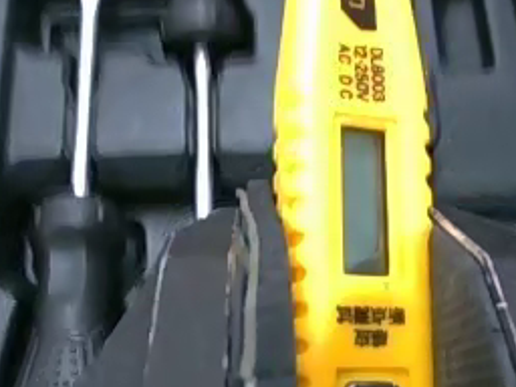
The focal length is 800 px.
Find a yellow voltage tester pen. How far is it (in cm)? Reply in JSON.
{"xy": [351, 132], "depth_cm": 9.3}
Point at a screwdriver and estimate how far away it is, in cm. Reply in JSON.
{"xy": [79, 236], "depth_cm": 16.6}
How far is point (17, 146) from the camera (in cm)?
17.9
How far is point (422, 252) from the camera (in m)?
0.09
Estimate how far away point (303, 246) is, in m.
0.09
